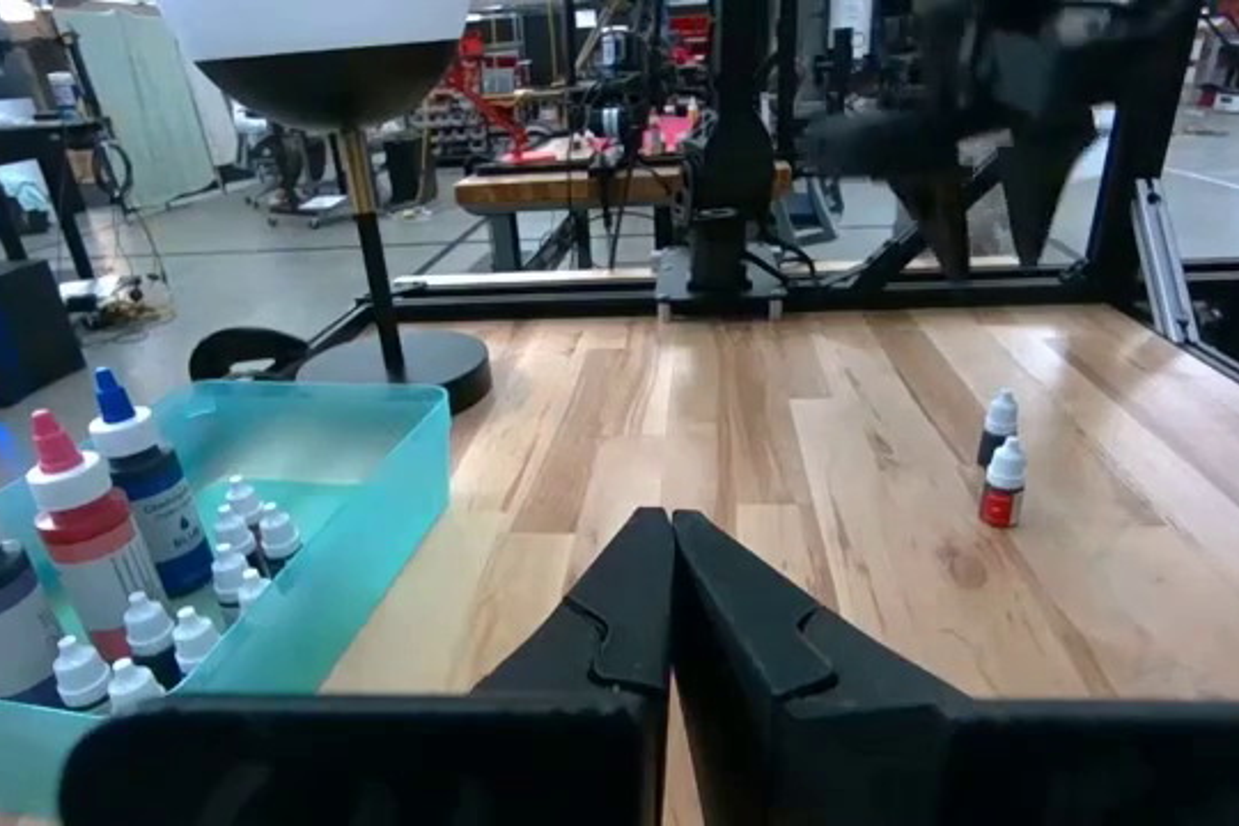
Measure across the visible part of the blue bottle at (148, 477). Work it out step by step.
Physical size: about 11.9 cm
Edges: (97, 372), (201, 586)
Size in pixels = sqrt((201 - 97)^2 + (586 - 372)^2) = 238 px
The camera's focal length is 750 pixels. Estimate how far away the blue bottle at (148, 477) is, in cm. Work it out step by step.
Depth = focal length * physical size / size in pixels = 750 * 11.9 / 238 = 37.5 cm
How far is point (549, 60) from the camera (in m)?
4.099
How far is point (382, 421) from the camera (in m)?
0.464
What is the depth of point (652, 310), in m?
0.761
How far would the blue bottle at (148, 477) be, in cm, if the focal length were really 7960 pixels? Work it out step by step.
Depth = focal length * physical size / size in pixels = 7960 * 11.9 / 238 = 398.0 cm
